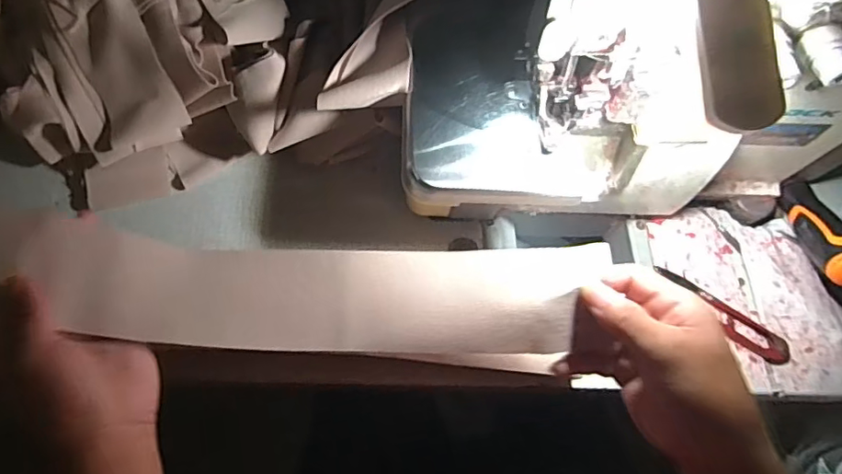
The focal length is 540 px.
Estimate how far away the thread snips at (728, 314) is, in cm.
41.0
